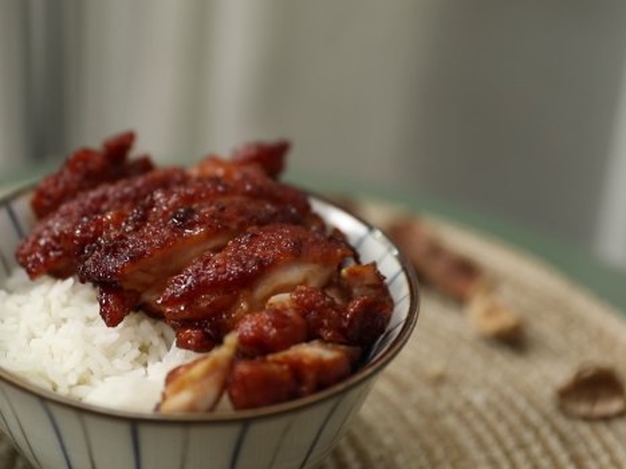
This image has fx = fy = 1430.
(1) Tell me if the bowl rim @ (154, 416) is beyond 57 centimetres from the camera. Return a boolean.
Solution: false
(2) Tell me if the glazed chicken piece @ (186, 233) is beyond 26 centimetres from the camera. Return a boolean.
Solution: true
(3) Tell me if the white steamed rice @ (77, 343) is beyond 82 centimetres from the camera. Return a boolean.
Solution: false
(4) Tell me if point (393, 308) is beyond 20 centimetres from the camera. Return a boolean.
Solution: true
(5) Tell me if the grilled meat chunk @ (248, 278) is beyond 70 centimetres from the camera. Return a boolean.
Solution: false
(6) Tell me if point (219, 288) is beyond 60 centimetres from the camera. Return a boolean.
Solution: false
